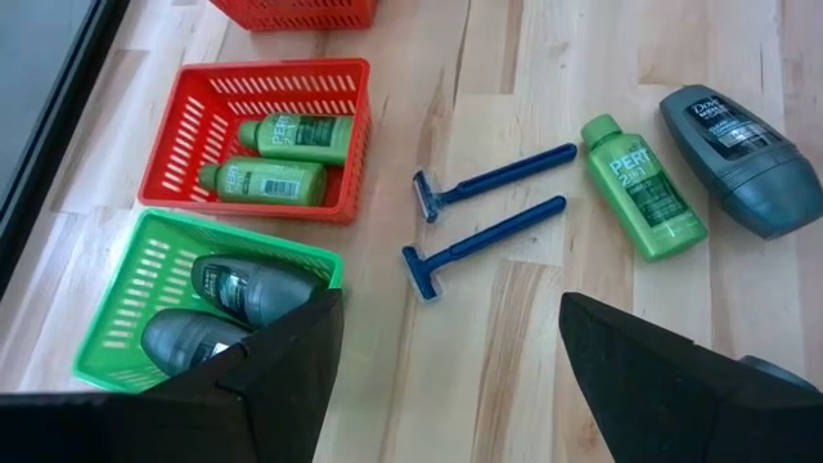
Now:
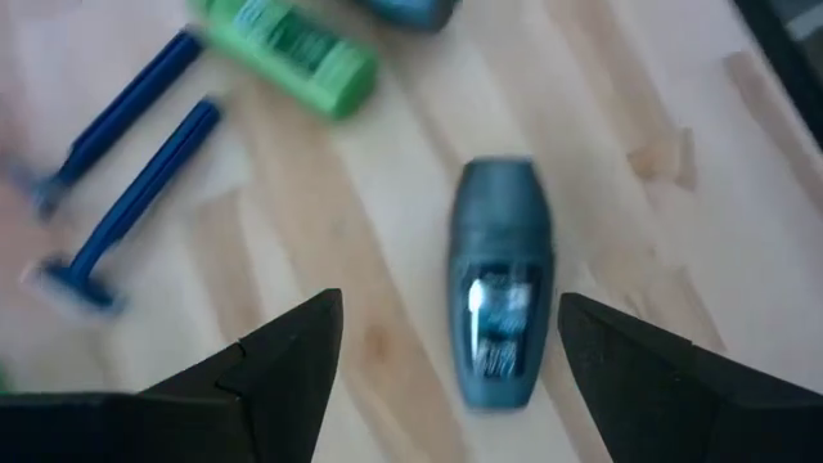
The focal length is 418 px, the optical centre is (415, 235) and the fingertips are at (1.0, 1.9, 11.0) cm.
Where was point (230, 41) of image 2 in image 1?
[601, 172]
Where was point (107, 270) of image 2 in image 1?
[436, 273]
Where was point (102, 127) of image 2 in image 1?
[486, 182]
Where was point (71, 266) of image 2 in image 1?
[424, 262]
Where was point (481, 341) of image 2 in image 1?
out of view
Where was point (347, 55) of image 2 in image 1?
[686, 227]
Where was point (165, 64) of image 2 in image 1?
[547, 161]
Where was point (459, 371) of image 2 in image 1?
out of view
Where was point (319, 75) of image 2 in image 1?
[656, 231]
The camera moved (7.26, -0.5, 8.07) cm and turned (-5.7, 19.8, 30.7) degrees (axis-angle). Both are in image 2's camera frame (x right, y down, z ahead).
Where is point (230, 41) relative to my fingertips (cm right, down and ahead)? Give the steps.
In image 1: (601, 172)
Lens distortion: small
Without the rotation = (601, 172) rotated by (5.7, -19.8, -30.7) degrees = (390, 90)
Disparity in x = 390 − 230 = 160 px
Pixels from centre = 390 − 415 = -25 px
Depth = (focal length × move right − pixels from centre × move ahead) / disparity = (418 × 7.26 − (-25) × 8.07) / 160 = (3034.68 − (-201.75)) / 160 = 3236.43 / 160 = 20.2 cm
Right of the camera = (x − centre x) × depth / focal length = (230 − 415) × 20.2 / 418 = -8.9 cm
Down from the camera = (y − centre y) × depth / focal length = (41 − 235) × 20.2 / 418 = -9.4 cm
From the fingertips = (right, down, depth) − fingertips = (-8.9, -9.4, 20.2) − (1.0, 1.9, 11.0) = (-9.9, -11.3, 9.2) cm
Would closing now pinch that exact spot? no
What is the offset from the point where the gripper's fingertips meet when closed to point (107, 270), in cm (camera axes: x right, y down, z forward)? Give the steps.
In image 1: (436, 273)
Lens distortion: small
Without the rotation = (436, 273) rotated by (5.7, -19.8, -30.7) degrees = (301, 256)
Disparity in x = 301 − 107 = 194 px
Pixels from centre = 301 − 415 = -114 px
Depth = (focal length × move right − pixels from centre × move ahead) / disparity = (418 × 7.26 − (-114) × 8.07) / 194 = (3034.68 − (-919.98)) / 194 = 3954.66 / 194 = 20.4 cm
Right of the camera ≈ -15.2 cm
Down from the camera ≈ 1.7 cm
From the fingertips = (right, down, depth) − fingertips = (-15.2, 1.7, 20.4) − (1.0, 1.9, 11.0) = (-16.2, -0.2, 9.4) cm
Would closing now pinch that exact spot? no
